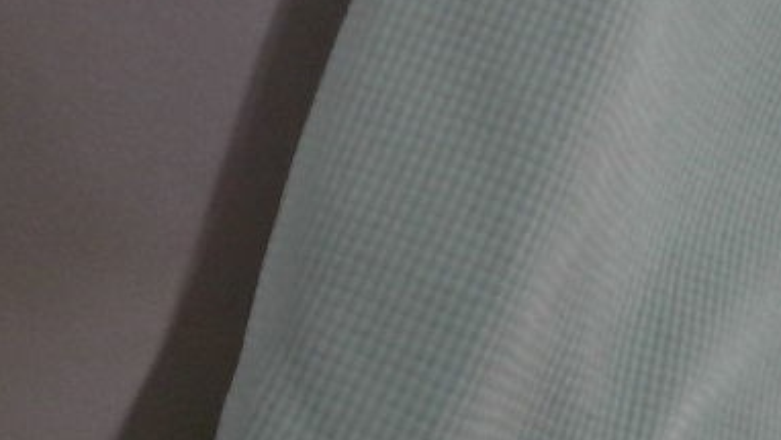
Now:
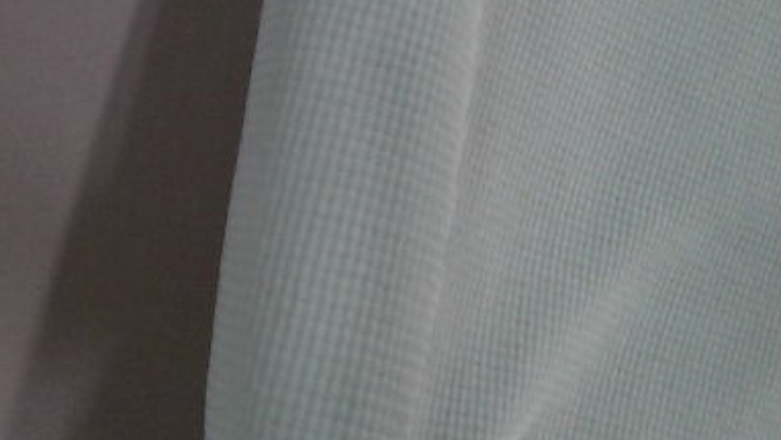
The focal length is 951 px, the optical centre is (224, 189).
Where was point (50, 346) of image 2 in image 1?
[218, 263]
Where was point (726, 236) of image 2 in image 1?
out of view
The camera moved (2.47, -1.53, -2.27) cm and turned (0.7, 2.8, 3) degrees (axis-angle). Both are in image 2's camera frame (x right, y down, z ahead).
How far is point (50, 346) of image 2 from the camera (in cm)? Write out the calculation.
Same point in image 1: (218, 263)
Lens distortion: small
Without the rotation = (218, 263) rotated by (-0.7, -2.8, -3) degrees = (176, 276)
Disparity in x = 176 - 50 = 126 px
Pixels from centre = 176 - 224 = -48 px
Depth = (focal length * move right - pixels from centre * move ahead) / disparity = (951 * 2.47 - (-48) * (-2.27)) / 126 = (2348.97 - 108.96) / 126 = 2240.01 / 126 = 17.8 cm
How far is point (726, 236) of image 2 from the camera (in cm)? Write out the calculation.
Same point in image 1: out of view, so can't triangulate
Estimated depth: about 20.3 cm
